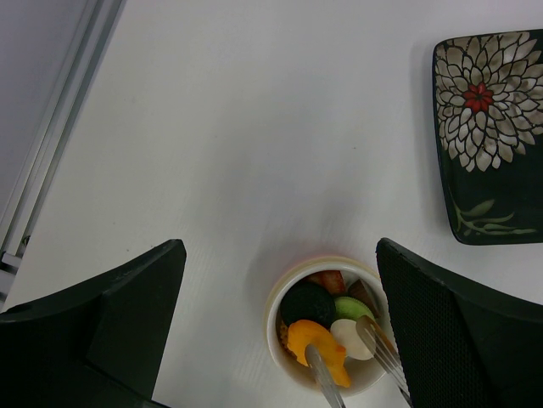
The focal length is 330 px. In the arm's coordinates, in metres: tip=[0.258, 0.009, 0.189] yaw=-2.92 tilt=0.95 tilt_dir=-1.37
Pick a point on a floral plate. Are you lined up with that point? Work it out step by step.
Floral plate: at (487, 76)
Spot straight below the gripper: (277, 237)
Error right in the picture ~ 0.202 m
Error up in the picture ~ 0.153 m
Picture right, in the arm's axes = (cos(yaw), sin(yaw)) = (cos(-2.92), sin(-2.92)) = (-0.976, -0.220)
Picture up, in the arm's axes = (-sin(yaw), cos(yaw)) = (0.220, -0.976)
Move = error right * picture right + error up * picture up = 0.202 * (-0.976, -0.220) + 0.153 * (0.220, -0.976) = (-0.163, -0.194) m
Goal = tip + move = (0.258, 0.009) + (-0.163, -0.194) = (0.095, -0.185) m
Distance to move = sqrt((-0.163)**2 + (-0.194)**2) = 0.253 m
Lined up (within 0.02 m)? 0.253 >= 0.02, so no
